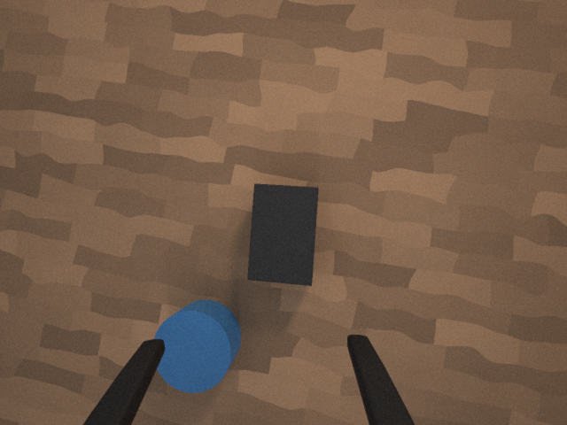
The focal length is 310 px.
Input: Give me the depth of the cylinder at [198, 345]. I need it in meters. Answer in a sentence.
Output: The cylinder at [198, 345] sits 0.226 m from the camera.
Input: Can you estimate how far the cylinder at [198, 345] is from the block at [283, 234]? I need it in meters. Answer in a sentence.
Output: The straight-line distance between the block at [283, 234] and the cylinder at [198, 345] is 0.103 m.
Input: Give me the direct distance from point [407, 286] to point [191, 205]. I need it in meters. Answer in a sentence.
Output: Taking depth into account, point [407, 286] and point [191, 205] are 0.186 m apart.
